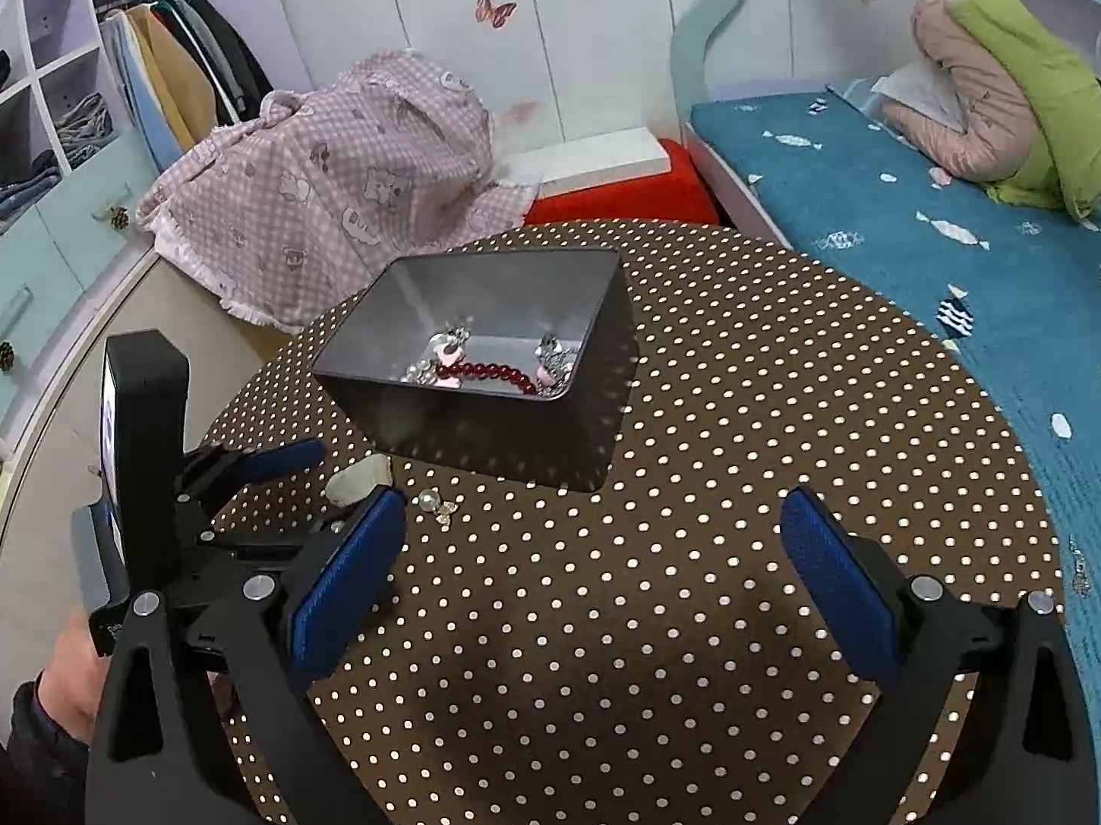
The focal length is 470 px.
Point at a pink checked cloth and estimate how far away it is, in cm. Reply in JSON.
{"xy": [290, 209], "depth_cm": 68.3}
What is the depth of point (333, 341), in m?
0.220
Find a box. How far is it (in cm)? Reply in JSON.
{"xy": [514, 298], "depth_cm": 26.3}
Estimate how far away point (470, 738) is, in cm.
13.5
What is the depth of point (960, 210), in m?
0.748
